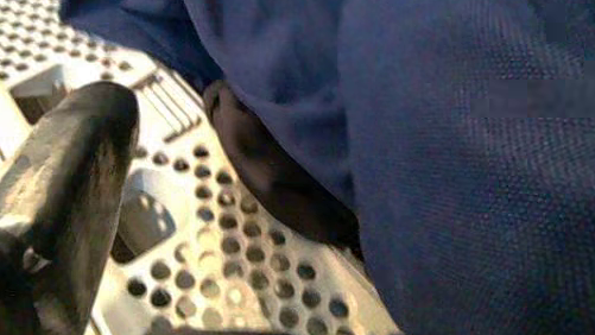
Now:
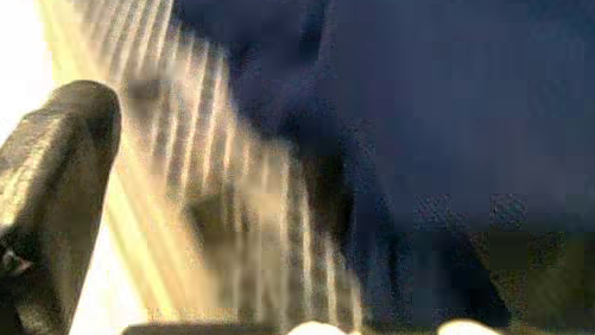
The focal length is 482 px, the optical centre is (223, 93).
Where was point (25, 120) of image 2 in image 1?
on the gripper
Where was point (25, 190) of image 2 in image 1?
on the gripper
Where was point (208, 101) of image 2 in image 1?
hidden
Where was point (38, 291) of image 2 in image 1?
on the gripper
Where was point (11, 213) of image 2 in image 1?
on the gripper
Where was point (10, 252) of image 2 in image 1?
on the gripper
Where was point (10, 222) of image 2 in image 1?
on the gripper
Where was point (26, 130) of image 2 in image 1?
on the gripper
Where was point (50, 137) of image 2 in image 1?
on the gripper
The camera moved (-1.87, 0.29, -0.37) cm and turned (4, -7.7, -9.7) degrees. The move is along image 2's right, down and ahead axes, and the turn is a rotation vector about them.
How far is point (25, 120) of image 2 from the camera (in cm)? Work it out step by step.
Same point in image 1: it moves with the camera, so can't triangulate
Depth ≈ 7.8 cm
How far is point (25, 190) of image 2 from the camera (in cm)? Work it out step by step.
Same point in image 1: it moves with the camera, so can't triangulate
Depth ≈ 6.2 cm
